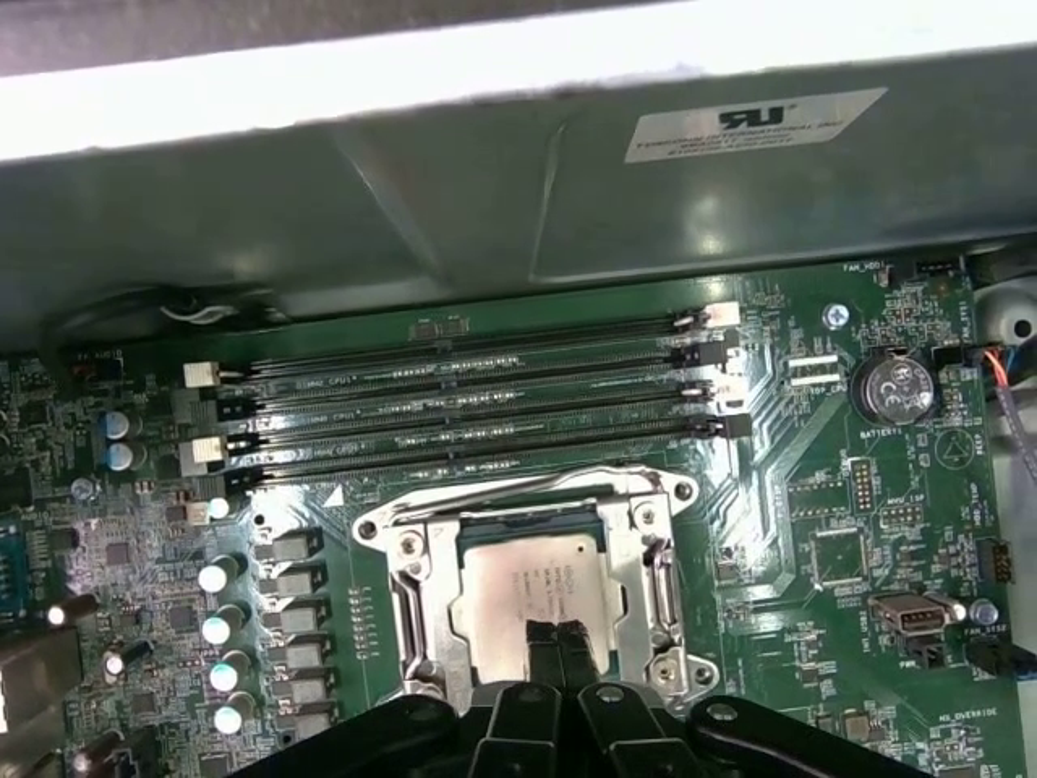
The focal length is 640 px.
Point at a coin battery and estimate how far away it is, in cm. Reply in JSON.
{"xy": [893, 389], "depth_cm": 18.7}
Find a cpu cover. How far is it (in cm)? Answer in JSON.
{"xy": [537, 587], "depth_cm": 18.3}
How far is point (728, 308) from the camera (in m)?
0.17
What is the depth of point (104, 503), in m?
0.19
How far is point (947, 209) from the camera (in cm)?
15.1
